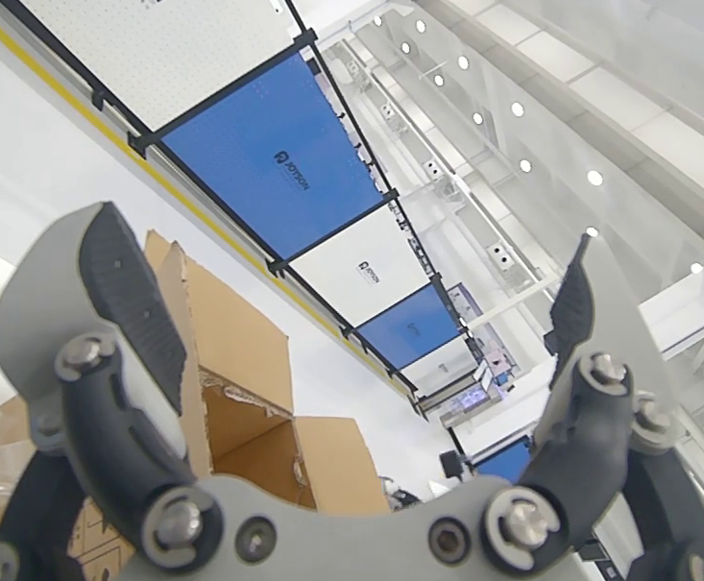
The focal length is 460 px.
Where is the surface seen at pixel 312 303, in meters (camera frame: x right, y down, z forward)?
(-0.349, 0.116, 4.250)

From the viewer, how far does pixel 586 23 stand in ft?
25.848

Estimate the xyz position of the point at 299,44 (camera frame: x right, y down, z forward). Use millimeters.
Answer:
(-290, -1345, 2349)

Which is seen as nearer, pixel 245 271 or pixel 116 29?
pixel 116 29

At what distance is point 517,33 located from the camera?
8696 mm

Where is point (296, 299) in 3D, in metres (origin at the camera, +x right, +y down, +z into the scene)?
(-0.458, 0.068, 3.906)

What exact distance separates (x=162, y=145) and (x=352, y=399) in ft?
8.016

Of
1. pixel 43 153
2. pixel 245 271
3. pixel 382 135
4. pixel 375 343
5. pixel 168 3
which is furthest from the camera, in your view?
pixel 382 135

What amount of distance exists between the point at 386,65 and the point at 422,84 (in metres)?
1.043

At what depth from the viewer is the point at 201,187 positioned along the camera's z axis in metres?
2.867

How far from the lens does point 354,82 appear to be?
1029.9 cm

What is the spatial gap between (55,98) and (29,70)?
14.9 cm

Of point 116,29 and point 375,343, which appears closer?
point 116,29

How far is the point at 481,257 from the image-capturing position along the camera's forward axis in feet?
31.791

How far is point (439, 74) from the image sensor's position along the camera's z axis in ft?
34.409

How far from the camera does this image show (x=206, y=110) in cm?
246.8

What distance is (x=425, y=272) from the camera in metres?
4.454

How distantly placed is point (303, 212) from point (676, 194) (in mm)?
7494

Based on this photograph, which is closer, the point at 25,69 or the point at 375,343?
the point at 25,69

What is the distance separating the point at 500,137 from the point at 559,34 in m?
2.433

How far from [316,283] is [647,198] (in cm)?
691.9

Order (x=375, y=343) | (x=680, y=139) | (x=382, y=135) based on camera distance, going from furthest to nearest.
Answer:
1. (x=382, y=135)
2. (x=680, y=139)
3. (x=375, y=343)

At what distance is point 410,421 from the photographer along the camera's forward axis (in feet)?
18.539
